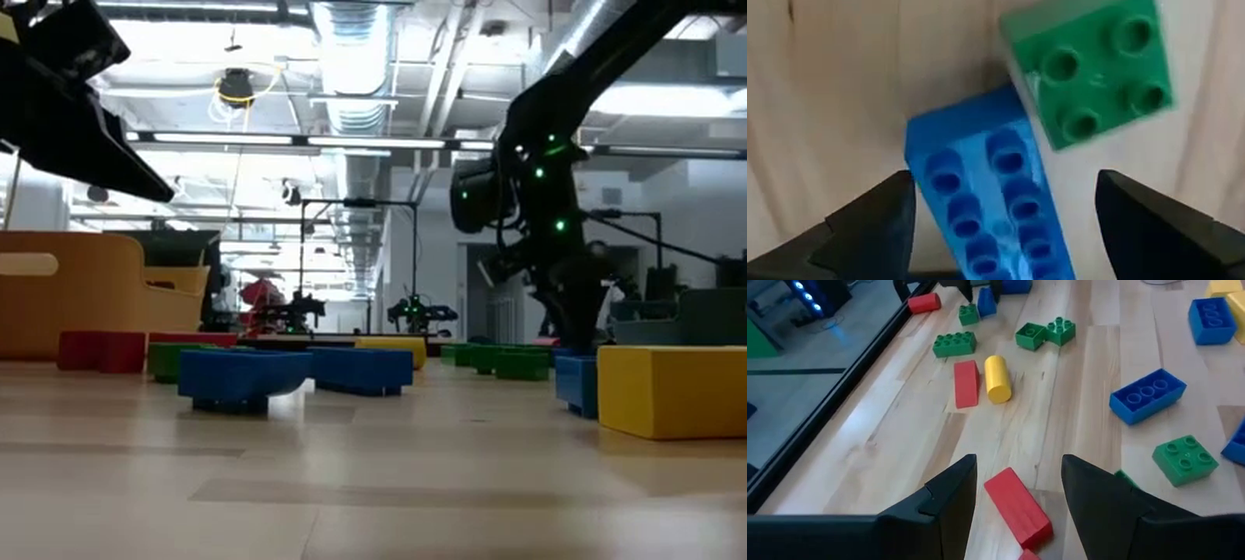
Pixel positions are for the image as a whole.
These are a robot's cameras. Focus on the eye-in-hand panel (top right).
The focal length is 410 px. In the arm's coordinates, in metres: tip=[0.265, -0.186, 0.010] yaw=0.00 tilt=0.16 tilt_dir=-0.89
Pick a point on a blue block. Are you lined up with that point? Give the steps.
Blue block: at (991, 210)
Going straight down, the gripper lands at: (1006, 188)
Gap right in the image ≈ -0.004 m
Gap up in the image ≈ -0.004 m
Image right, in the arm's axes = (cos(yaw), sin(yaw)) = (cos(0.00), sin(0.00)) = (1.000, 0.000)
Image up, in the arm's axes = (-sin(yaw), cos(yaw)) = (0.000, 1.000)
Move = gap right × image right + gap up × image up = -0.004 × (1.000, 0.000) + (-0.004) × (0.000, 1.000) = (-0.004, -0.004) m
New position = tip + move = (0.265, -0.186) + (-0.004, -0.004) = (0.261, -0.190) m
Length of the move = √((-0.004)² + (-0.004)²) = 0.006 m
Lined up (within 0.02 m)? 0.006 < 0.02, so yes
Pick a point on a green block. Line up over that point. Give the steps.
Green block: at (1092, 56)
Going straight down, the gripper lands at: (1006, 188)
Gap right in the image ≈ 0.015 m
Gap up in the image ≈ 0.039 m
Image right, in the arm's axes = (cos(yaw), sin(yaw)) = (cos(0.00), sin(0.00)) = (1.000, 0.000)
Image up, in the arm's axes = (-sin(yaw), cos(yaw)) = (0.000, 1.000)
Move = gap right × image right + gap up × image up = 0.015 × (1.000, 0.000) + 0.039 × (0.000, 1.000) = (0.015, 0.039) m
New position = tip + move = (0.265, -0.186) + (0.015, 0.039) = (0.280, -0.147) m
Length of the move = √(0.015² + 0.039²) = 0.042 m
Lined up before the move (within 0.02 m)? 0.042 ≥ 0.02, so no
